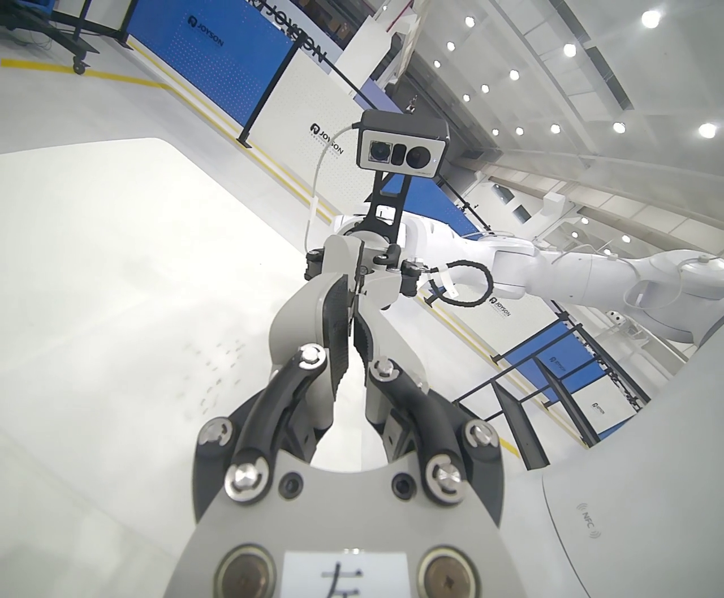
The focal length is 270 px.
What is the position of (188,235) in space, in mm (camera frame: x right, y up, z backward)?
(-261, 103, -424)

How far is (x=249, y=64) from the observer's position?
2433mm

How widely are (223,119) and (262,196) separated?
1102 millimetres

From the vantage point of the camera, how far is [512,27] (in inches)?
171.06

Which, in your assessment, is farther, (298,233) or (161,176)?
(298,233)

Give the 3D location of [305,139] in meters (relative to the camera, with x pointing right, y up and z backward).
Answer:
(-0.489, 1.673, -2.787)

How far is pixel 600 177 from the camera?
495.8cm

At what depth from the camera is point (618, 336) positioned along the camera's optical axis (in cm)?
430.2

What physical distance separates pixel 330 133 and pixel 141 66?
6.046 feet

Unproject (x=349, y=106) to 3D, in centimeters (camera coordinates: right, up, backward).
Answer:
(-2.1, 189.4, -260.1)

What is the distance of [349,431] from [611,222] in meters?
6.818

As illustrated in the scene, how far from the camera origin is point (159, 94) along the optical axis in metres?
2.209

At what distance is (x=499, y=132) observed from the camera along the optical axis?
21.316 feet

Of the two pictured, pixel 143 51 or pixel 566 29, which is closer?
pixel 143 51

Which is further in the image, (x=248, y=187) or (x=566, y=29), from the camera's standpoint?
(x=566, y=29)

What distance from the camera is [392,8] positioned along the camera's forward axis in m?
5.199

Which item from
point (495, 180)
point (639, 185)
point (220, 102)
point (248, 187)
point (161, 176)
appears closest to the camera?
point (161, 176)

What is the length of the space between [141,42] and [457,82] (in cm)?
651.6

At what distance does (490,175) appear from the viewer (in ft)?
21.666

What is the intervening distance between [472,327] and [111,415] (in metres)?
4.401

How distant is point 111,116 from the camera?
1.586 meters

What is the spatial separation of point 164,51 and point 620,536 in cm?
397.8

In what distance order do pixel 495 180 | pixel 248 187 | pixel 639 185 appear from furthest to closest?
pixel 495 180, pixel 639 185, pixel 248 187
